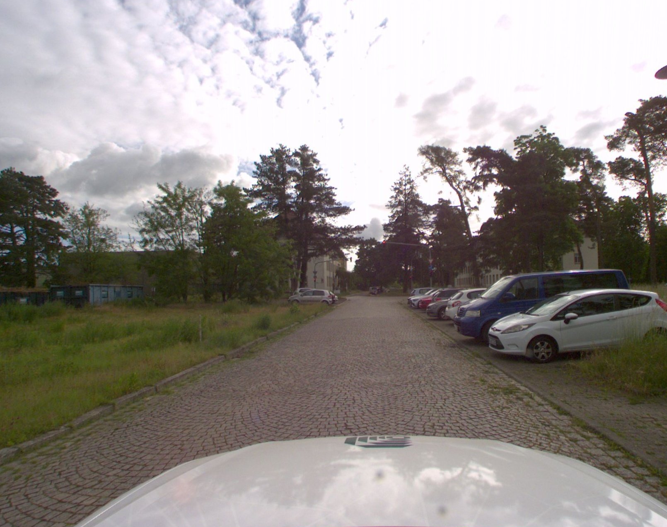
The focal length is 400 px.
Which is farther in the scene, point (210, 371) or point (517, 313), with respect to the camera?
point (517, 313)

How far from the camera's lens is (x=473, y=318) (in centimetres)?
1050

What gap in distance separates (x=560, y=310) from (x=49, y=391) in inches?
366

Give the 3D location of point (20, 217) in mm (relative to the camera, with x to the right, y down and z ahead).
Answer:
(-41824, -5928, 59336)

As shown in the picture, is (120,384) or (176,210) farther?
(176,210)

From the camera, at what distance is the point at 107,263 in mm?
60640

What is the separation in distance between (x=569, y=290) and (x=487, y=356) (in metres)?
2.44

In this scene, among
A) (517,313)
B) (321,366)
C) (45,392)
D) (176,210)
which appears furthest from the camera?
(176,210)

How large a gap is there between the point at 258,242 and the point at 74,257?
131ft

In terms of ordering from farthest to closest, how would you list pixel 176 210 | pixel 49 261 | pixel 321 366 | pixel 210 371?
pixel 49 261
pixel 176 210
pixel 210 371
pixel 321 366

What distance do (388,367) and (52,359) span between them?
23.4ft

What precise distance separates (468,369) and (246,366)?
458cm

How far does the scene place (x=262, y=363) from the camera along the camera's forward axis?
8718mm

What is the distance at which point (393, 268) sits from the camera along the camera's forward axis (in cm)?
7575

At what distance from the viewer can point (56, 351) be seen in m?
9.76

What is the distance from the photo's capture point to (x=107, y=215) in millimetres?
63711

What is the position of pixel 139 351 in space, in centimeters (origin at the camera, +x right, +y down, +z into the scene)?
(-427, 196, 939)

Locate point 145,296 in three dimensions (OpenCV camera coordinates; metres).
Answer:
(-14.08, 2.50, 32.08)

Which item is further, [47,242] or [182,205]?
[47,242]

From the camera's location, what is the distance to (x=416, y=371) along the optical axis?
7.25m

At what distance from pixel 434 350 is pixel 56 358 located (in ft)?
27.6

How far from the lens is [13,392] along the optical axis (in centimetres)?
637

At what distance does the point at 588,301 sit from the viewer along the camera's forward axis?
8.91 metres
